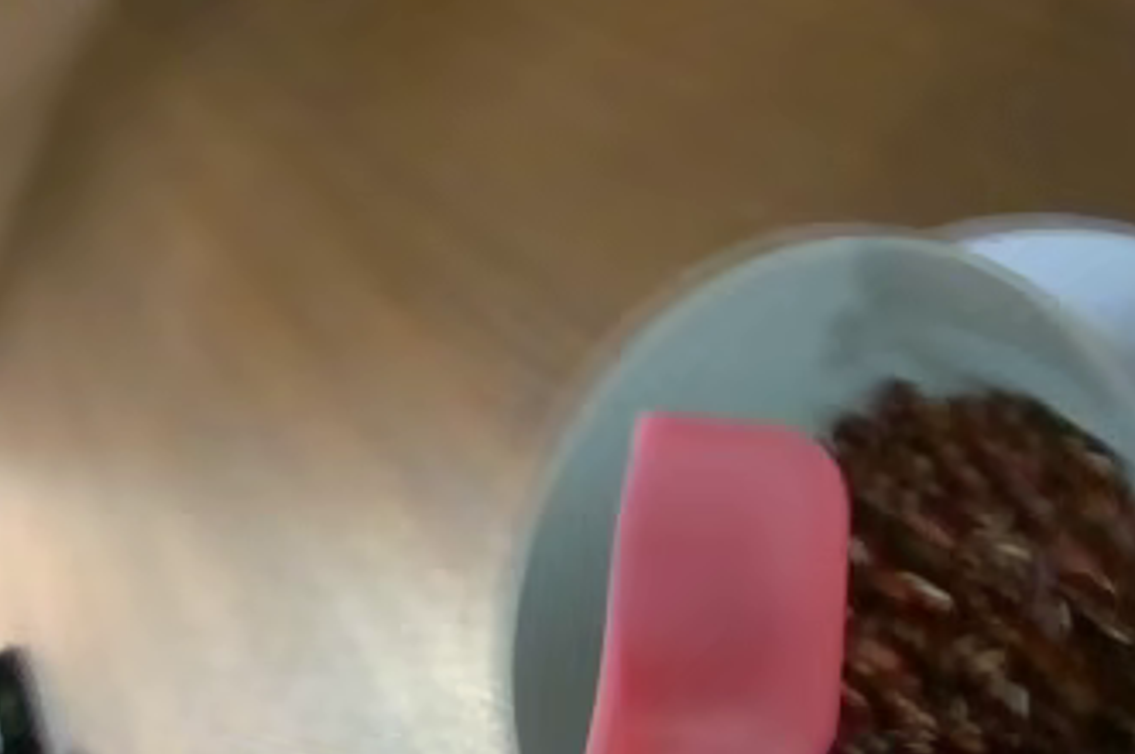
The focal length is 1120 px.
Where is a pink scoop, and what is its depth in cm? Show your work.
Pixel: (714, 714)
Opposite edges: (609, 603), (840, 635)
Apparent span = √((840 - 609)² + (635 - 603)²) = 233 px
Physical span ≈ 2.2 cm
Depth = focal length × physical span / apparent span = 1120 × 2.2 / 233 = 10.6 cm
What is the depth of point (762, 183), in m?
0.306
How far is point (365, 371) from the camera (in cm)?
42.9
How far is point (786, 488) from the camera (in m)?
0.109
